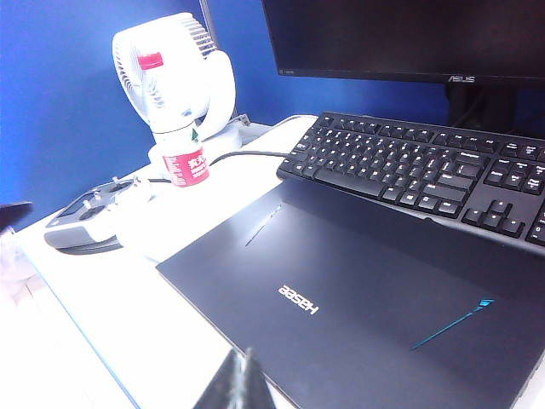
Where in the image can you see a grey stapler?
not in the image
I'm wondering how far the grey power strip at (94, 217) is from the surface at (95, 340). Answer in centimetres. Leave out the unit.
25.7
